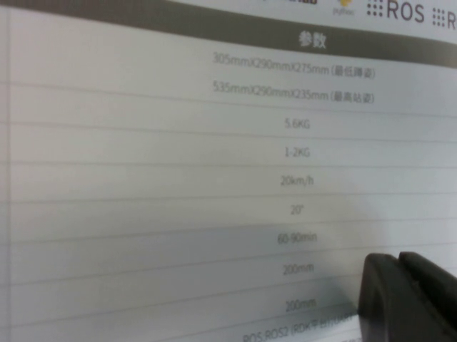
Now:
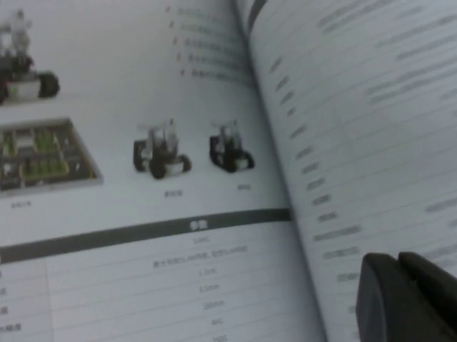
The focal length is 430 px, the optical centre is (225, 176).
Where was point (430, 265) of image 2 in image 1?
on the gripper
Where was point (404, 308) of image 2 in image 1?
on the gripper
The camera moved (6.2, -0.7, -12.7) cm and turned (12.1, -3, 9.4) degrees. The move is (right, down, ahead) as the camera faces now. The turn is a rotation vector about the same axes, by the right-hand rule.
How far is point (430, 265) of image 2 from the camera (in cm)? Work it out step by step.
In image 1: it moves with the camera, so can't triangulate
Estimated depth ≈ 10.2 cm
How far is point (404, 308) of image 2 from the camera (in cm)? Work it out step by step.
In image 1: it moves with the camera, so can't triangulate
Estimated depth ≈ 8.2 cm
